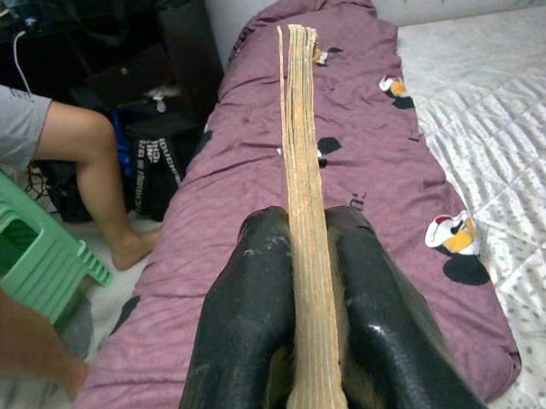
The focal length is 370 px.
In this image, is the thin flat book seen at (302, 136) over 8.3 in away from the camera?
nope
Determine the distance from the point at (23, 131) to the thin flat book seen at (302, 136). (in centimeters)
92.2
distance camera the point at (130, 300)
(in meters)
0.555
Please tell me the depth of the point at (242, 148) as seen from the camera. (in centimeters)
77.9
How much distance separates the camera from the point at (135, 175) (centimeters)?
117.9
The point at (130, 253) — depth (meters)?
1.086
